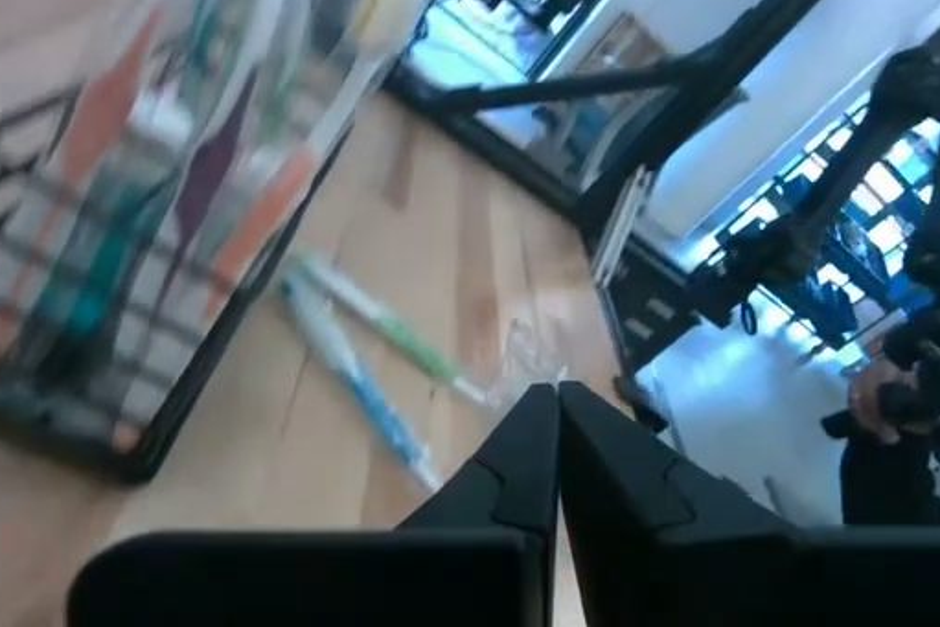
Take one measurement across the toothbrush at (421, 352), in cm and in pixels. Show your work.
Physical span ≈ 14.1 cm
Edges: (306, 259), (486, 404)
Apparent span = √((486 - 306)² + (404 - 259)²) = 231 px
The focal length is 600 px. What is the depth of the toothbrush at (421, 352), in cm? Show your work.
Depth = focal length × physical span / apparent span = 600 × 14.1 / 231 = 36.6 cm
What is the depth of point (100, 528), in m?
0.19
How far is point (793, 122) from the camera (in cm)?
404.2
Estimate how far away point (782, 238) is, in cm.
76.5
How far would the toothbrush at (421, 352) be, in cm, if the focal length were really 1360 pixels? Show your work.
Depth = focal length × physical span / apparent span = 1360 × 14.1 / 231 = 83.0 cm
